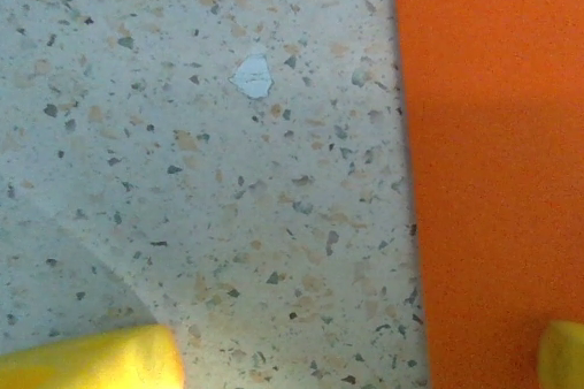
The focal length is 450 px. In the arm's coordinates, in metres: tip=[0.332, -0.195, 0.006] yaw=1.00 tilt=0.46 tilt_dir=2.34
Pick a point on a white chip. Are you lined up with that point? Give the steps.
White chip: pixel (254, 77)
Spot straight below the gripper: (350, 343)
Offset right in the image ≈ -0.019 m
Offset up in the image ≈ 0.054 m
Image right, in the arm's axes = (cos(yaw), sin(yaw)) = (cos(1.00), sin(1.00)) = (0.540, 0.841)
Image up, in the arm's axes = (-sin(yaw), cos(yaw)) = (-0.841, 0.540)
Move = offset right × image right + offset up × image up = -0.019 × (0.540, 0.841) + 0.054 × (-0.841, 0.540) = (-0.056, 0.013) m
Target = tip + move = (0.332, -0.195) + (-0.056, 0.013) = (0.276, -0.182) m
Distance to move = √((-0.056)² + 0.013²) = 0.057 m
Lined up (within 0.02 m)? 0.057 ≥ 0.02, so no
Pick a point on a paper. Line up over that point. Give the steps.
Paper: pixel (552, 159)
Spot straight below the gripper: (350, 343)
Offset right in the image ≈ 0.042 m
Offset up in the image ≈ 0.038 m
Image right, in the arm's axes = (cos(yaw), sin(yaw)) = (cos(1.00), sin(1.00)) = (0.540, 0.841)
Image up, in the arm's axes = (-sin(yaw), cos(yaw)) = (-0.841, 0.540)
Move = offset right × image right + offset up × image up = 0.042 × (0.540, 0.841) + 0.038 × (-0.841, 0.540) = (-0.009, 0.056) m
Target = tip + move = (0.332, -0.195) + (-0.009, 0.056) = (0.323, -0.139) m
Distance to move = √((-0.009)² + 0.056²) = 0.057 m
Lined up already (within 0.02 m)? 0.057 ≥ 0.02, so no
